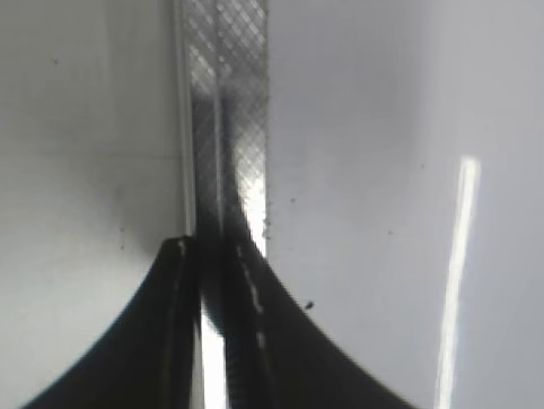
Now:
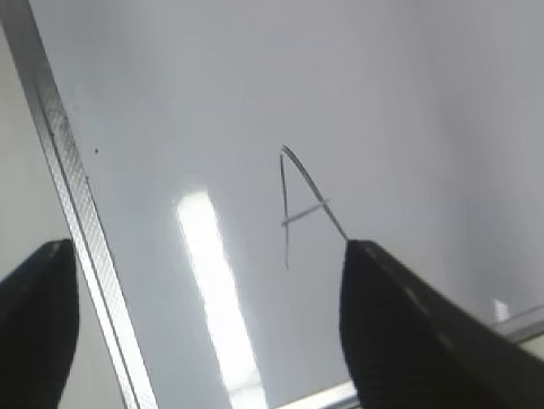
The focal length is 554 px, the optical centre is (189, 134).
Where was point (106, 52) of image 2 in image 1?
[434, 62]
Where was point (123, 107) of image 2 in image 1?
[420, 198]
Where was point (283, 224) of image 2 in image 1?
out of view
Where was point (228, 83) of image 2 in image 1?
out of view
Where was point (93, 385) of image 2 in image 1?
out of view
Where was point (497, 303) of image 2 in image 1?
out of view
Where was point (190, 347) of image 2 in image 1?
out of view
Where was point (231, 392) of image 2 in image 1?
out of view
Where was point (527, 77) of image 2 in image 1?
out of view
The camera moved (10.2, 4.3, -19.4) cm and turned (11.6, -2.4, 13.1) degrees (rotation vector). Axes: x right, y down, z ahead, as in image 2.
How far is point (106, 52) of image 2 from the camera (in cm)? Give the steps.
Same point in image 1: (434, 62)
Lens distortion: small
With the camera's turn undone = (434, 62) rotated by (-11.6, 2.4, -13.1) degrees = (448, 117)
Shift in x = 448 - 106 = 342 px
Pixels from centre = 448 - 189 = 259 px
Depth = (focal length × move right - pixels from centre × move ahead) / shift = (554 × 10.2 - 259 × (-19.4)) / 342 = (5650.8 - (-5024.6)) / 342 = 10675.4 / 342 = 31.2 cm
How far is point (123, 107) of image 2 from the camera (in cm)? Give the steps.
Same point in image 1: (420, 198)
Lens distortion: small
With the camera's turn undone = (420, 198) rotated by (-11.6, 2.4, -13.1) degrees = (479, 256)
Shift in x = 479 - 123 = 356 px
Pixels from centre = 479 - 189 = 290 px
Depth = (focal length × move right - pixels from centre × move ahead) / shift = (554 × 10.2 - 290 × (-19.4)) / 356 = (5650.8 - (-5626)) / 356 = 11276.8 / 356 = 31.7 cm
